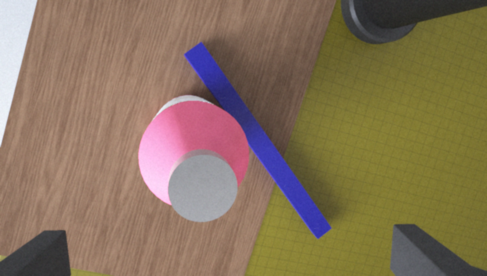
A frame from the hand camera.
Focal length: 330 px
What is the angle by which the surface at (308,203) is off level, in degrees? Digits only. 0
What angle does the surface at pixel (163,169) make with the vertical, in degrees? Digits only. 26
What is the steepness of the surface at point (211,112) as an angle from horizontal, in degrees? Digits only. 64
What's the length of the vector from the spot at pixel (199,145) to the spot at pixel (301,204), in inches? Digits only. 9.2
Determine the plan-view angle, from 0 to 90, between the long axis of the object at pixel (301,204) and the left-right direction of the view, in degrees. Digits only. 55
